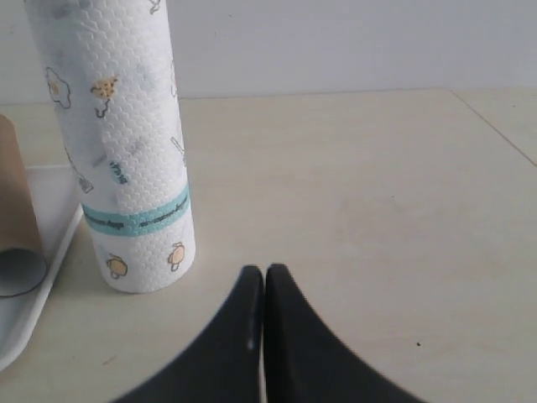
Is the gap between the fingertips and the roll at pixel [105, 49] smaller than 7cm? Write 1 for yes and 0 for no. 0
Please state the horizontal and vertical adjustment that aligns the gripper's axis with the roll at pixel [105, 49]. 9.0cm to the left / 6.0cm up
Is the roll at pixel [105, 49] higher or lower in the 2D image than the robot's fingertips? higher
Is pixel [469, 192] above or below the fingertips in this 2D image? above
